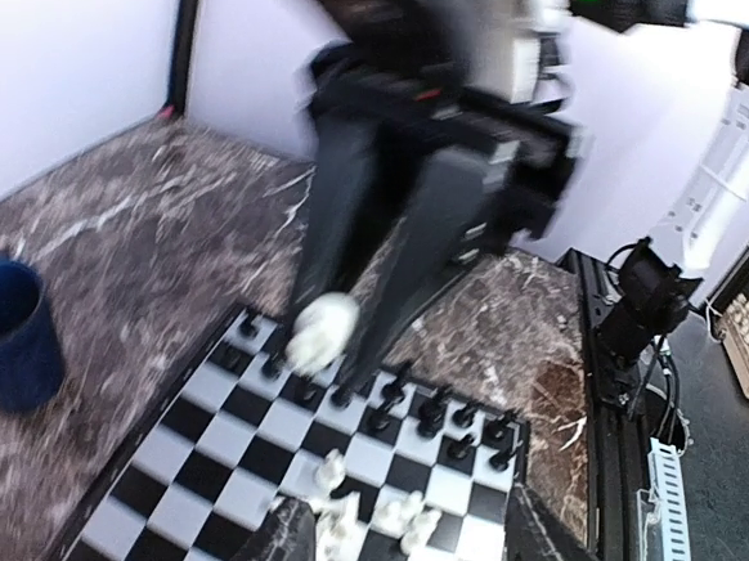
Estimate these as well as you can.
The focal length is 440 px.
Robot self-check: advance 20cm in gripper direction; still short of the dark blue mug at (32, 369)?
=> no
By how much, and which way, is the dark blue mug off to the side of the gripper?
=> left by 24.9cm
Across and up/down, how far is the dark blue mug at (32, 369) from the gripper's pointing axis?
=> left by 24.9cm; down by 5.6cm
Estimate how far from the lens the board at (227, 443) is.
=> around 26.9cm
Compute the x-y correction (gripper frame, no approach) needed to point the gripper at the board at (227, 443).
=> left by 12.1cm; down by 12.2cm
